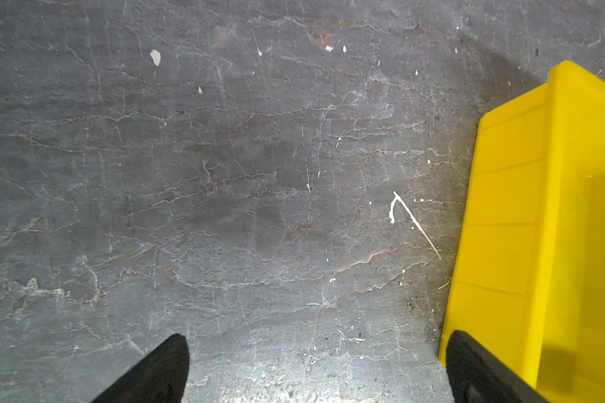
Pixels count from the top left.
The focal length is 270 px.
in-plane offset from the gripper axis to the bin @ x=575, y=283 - 270 mm right / 110 mm down
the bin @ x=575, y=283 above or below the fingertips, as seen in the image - above
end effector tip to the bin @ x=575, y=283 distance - 326 mm
